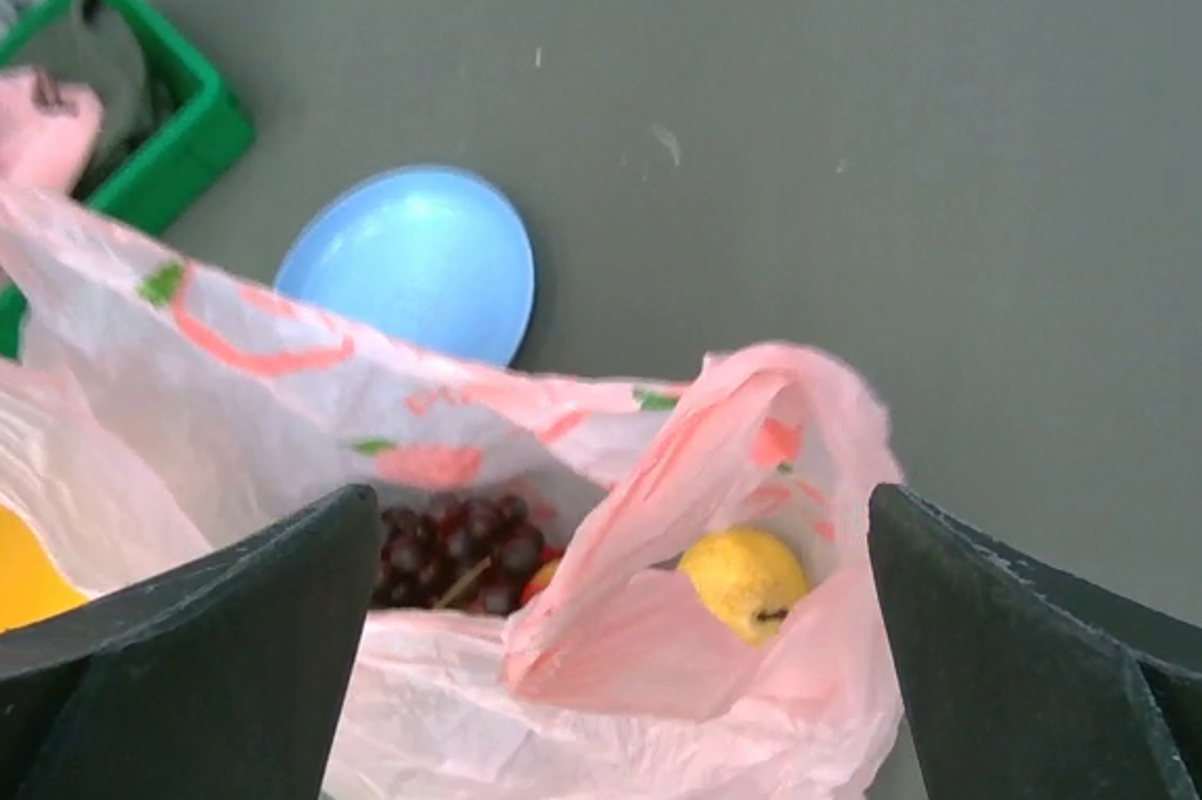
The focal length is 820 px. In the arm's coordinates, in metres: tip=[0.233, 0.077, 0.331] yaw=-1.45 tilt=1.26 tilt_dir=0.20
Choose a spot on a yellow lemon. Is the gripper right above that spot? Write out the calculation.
Yellow lemon: pixel (742, 576)
Going straight down, the gripper lands at: (764, 625)
Error right in the image ≈ -0.009 m
Error up in the image ≈ 0.022 m
Image right, in the arm's axes = (cos(yaw), sin(yaw)) = (cos(-1.45), sin(-1.45)) = (0.121, -0.993)
Image up, in the arm's axes = (-sin(yaw), cos(yaw)) = (0.993, 0.121)
Move = error right × image right + error up × image up = -0.009 × (0.121, -0.993) + 0.022 × (0.993, 0.121) = (0.021, 0.012) m
New position = tip + move = (0.233, 0.077) + (0.021, 0.012) = (0.254, 0.089) m
Length of the move = √(0.021² + 0.012²) = 0.024 m
Lined up (within 0.02 m)? 0.024 ≥ 0.02, so no
